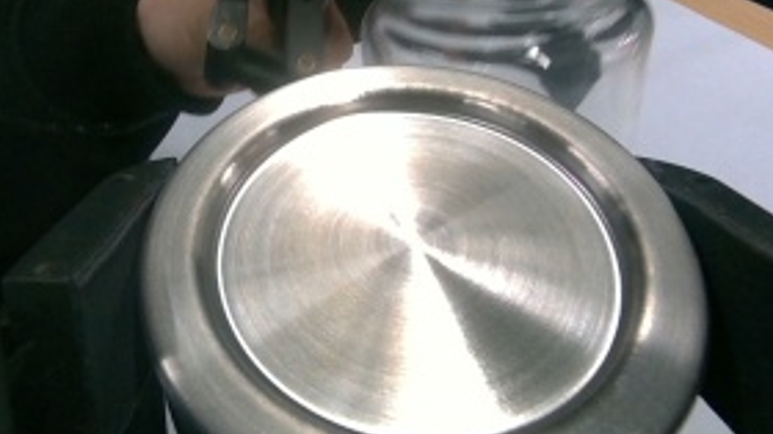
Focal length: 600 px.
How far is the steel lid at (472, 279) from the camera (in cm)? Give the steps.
Real span ≈ 6.7 cm
Edges: (142, 279), (699, 279)
Span in the image = 699 - 142 = 557 px
Distance = focal length · real span / span in the image = 600 · 6.7 / 557 = 7.2 cm
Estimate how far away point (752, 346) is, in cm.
7.1
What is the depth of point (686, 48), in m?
0.50
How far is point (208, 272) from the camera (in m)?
0.07
